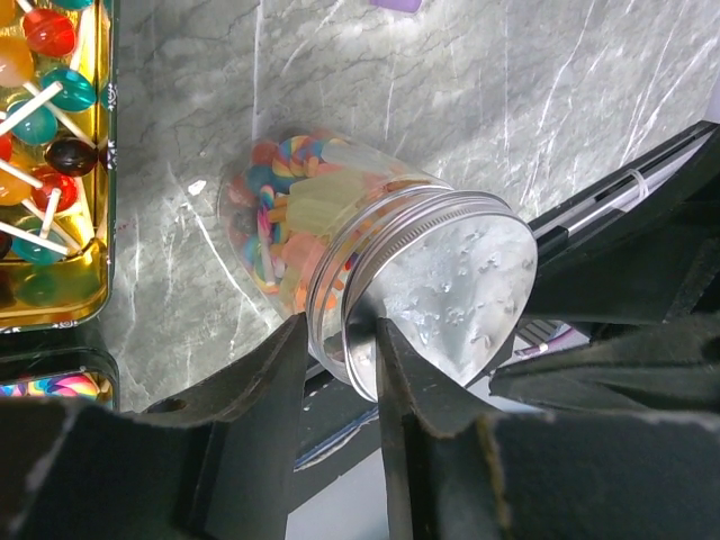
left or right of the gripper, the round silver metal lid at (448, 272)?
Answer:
Right, as far as I can tell.
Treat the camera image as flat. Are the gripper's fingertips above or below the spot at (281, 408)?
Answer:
The gripper's fingertips appear above the spot at (281, 408) in the camera image.
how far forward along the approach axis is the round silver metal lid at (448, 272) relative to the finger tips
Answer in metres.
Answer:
0.016 metres or so.
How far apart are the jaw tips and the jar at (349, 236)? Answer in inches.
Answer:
Around 1.2 inches to the jar at (349, 236).
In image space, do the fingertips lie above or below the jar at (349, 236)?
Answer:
In the image, the fingertips are below the jar at (349, 236).
